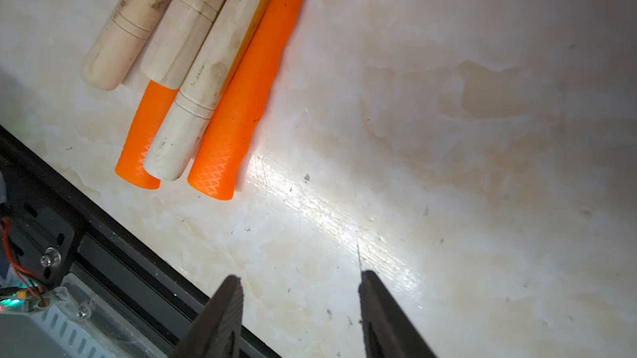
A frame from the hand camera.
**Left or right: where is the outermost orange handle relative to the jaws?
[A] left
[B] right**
A

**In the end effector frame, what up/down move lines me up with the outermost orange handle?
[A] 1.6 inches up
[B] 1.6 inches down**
A

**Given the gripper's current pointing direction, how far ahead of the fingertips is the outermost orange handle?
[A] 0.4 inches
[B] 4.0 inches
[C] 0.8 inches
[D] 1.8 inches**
B

